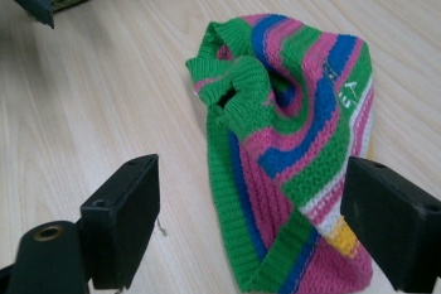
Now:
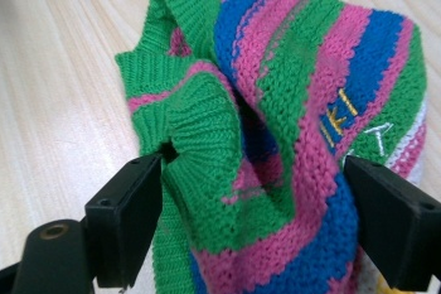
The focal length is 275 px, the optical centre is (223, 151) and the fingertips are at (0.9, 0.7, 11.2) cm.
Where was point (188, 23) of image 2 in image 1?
[232, 40]
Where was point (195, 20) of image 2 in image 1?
[237, 38]
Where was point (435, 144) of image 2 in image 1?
[384, 109]
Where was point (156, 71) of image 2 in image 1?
[213, 67]
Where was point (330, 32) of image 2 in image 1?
[314, 44]
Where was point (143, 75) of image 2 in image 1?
[205, 69]
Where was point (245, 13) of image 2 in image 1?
[266, 29]
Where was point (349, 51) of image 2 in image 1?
[326, 52]
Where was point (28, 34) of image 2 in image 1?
[120, 56]
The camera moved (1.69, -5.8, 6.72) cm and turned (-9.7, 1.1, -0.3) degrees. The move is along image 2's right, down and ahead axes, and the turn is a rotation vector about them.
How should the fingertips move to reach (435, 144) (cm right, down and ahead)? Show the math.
Same point in image 1: (384, 109)
Lens distortion: small
Corrected for the turn = (384, 109) rotated by (9.7, -1.1, 0.3) degrees = (384, 61)
Disparity in y = 61 − 144 = -83 px
Pixels from centre = 61 − 151 = -90 px
Depth = (focal length × move down − pixels from centre × move ahead) / disparity = (275 × (-5.8) − (-90) × 6.72) / (-83) = (-1595 − (-604.8)) / (-83) = -990.2 / (-83) = 11.9 cm
Right of the camera = (x − centre x) × depth / focal length = (435 − 223) × 11.9 / 275 = 9.2 cm
Down from the camera = (y − centre y) × depth / focal length = (144 − 151) × 11.9 / 275 = -0.3 cm
Offset = (right, down, depth) − fingertips = (9.2, -0.3, 11.9) − (0.9, 0.7, 11.2) = (8.3, -1.0, 0.7) cm
Between the fingers? no
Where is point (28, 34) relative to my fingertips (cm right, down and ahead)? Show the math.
Same point in image 1: (120, 56)
Lens distortion: small
Corrected for the turn = (120, 56) rotated by (9.7, -1.1, 0.3) degrees = (106, -2)
Disparity in x = 106 − 28 = 78 px
Pixels from centre = 106 − 223 = -117 px
Depth = (focal length × move right − pixels from centre × move ahead) / disparity = (275 × 1.69 − (-117) × 6.72) / 78 = (464.75 − (-786.24)) / 78 = 1250.99 / 78 = 16.0 cm
Right of the camera ≈ -11.5 cm
Down from the camera ≈ -6.9 cm
Offset = (right, down, depth) − fingertips = (-11.5, -6.9, 16.0) − (0.9, 0.7, 11.2) = (-12.4, -7.6, 4.8) cm
Between the fingers? no
